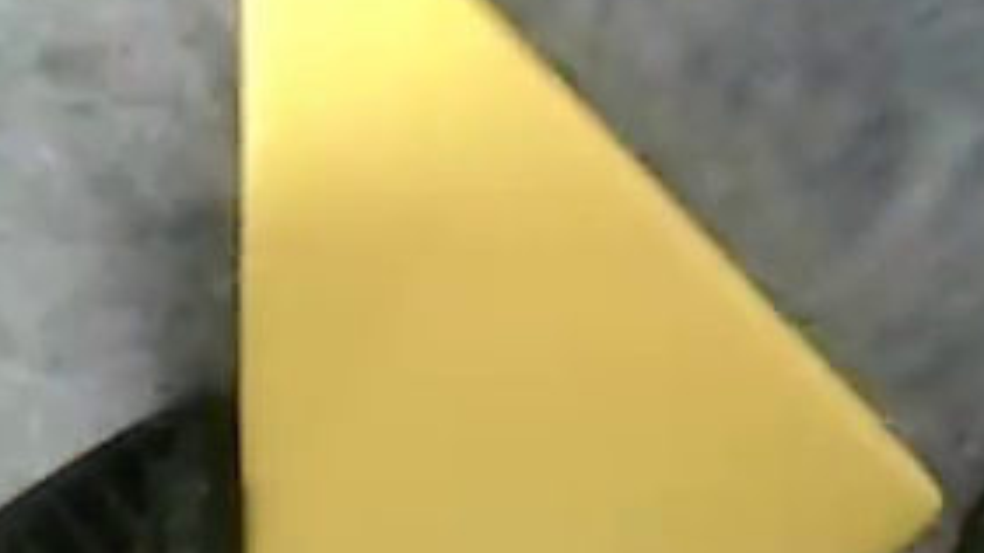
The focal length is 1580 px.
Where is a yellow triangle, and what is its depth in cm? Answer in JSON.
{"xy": [555, 477], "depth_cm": 11.1}
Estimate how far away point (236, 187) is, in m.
0.112
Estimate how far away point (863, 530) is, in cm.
11.1
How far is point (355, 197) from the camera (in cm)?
10.4
